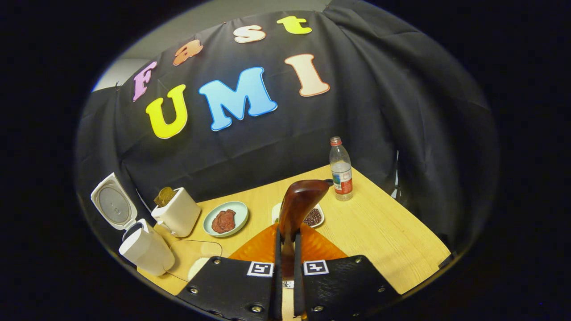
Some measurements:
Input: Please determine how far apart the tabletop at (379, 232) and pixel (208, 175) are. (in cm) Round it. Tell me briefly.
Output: About 83 cm.
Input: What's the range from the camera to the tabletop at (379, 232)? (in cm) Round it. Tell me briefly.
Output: About 26 cm from the camera.
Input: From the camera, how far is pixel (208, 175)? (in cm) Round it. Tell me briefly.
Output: Depth: 73 cm.
